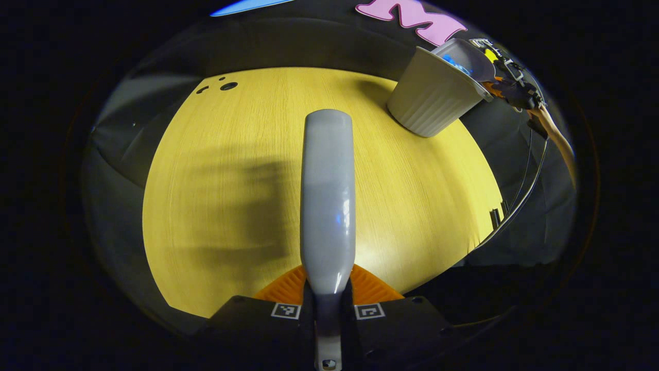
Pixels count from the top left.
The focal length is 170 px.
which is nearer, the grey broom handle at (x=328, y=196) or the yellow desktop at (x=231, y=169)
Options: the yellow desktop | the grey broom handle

the grey broom handle

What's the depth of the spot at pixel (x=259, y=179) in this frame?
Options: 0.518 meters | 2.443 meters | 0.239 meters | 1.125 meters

0.239 meters

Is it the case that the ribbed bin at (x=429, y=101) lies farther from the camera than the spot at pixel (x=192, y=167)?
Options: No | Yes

Yes

